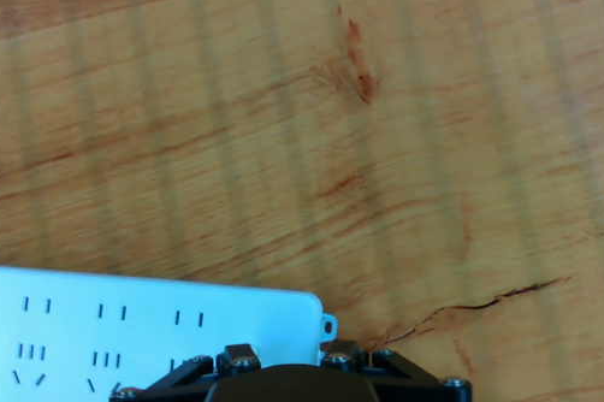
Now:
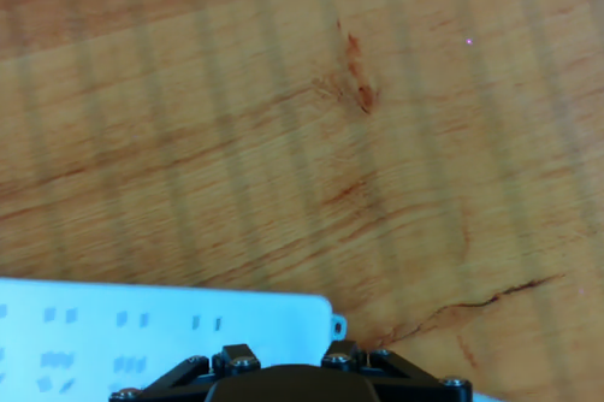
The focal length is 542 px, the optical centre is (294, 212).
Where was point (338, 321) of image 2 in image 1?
[328, 321]
